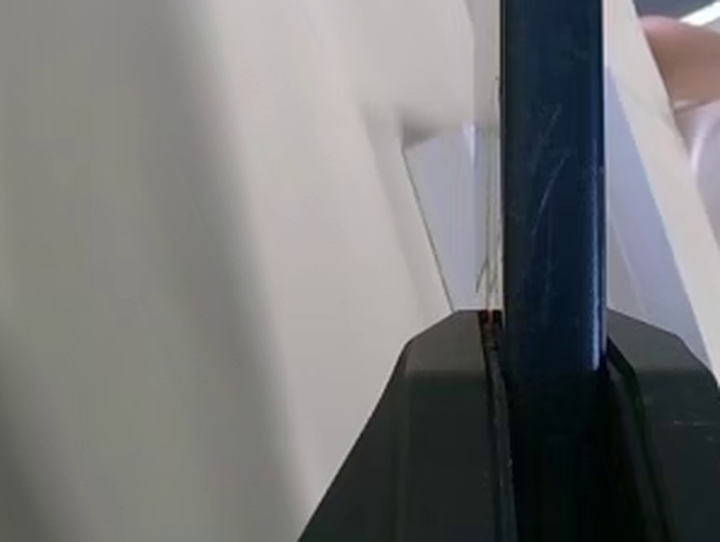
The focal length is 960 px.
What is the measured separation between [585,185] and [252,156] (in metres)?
0.141

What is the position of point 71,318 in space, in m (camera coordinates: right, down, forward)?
(-0.043, 0.007, 0.149)

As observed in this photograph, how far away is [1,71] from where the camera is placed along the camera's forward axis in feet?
0.509

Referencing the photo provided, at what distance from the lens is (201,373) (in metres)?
0.171

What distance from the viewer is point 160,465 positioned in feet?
0.503

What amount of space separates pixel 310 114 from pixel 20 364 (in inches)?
4.67

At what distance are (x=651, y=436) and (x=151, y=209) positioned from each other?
12.4 centimetres

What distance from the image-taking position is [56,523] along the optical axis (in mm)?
133

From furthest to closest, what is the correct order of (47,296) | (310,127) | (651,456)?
(310,127)
(47,296)
(651,456)

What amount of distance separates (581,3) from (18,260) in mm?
97

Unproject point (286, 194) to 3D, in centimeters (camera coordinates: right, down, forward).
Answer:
(-1.6, -1.7, 21.5)

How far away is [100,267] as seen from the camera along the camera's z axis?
159 millimetres

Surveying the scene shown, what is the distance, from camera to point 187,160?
0.189 meters

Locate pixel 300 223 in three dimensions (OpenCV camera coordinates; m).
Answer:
(-0.013, -0.010, 0.217)

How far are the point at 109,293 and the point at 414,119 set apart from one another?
157 mm

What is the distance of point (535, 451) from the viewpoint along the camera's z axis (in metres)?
0.075

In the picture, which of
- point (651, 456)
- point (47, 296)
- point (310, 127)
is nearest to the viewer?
point (651, 456)

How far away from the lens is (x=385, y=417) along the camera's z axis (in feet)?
0.249

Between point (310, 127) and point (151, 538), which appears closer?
point (151, 538)

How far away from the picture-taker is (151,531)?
0.147 m

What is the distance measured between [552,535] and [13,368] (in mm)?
89
